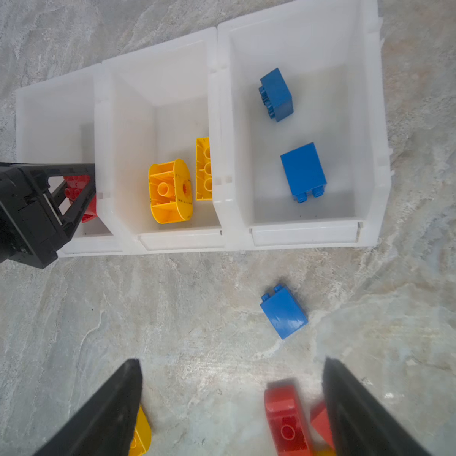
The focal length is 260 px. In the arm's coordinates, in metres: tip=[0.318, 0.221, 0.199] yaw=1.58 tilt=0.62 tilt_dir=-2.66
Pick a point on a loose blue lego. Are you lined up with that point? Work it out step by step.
Loose blue lego: pixel (282, 311)
Spot straight below the gripper: (283, 295)
Offset right in the picture ≈ -0.001 m
Offset up in the picture ≈ -0.014 m
Picture right, in the arm's axes = (cos(yaw), sin(yaw)) = (cos(1.58), sin(1.58)) = (-0.009, 1.000)
Picture up, in the arm's axes = (-sin(yaw), cos(yaw)) = (-1.000, -0.009)
Move = offset right · picture right + offset up · picture up = -0.001 · (-0.009, 1.000) + (-0.014) · (-1.000, -0.009) = (0.014, -0.001) m
New position = tip + move = (0.318, 0.221) + (0.014, -0.001) = (0.332, 0.220) m
Distance to move = √(0.014² + (-0.001)²) = 0.014 m
Lined up (within 0.02 m)? 0.014 < 0.02, so yes
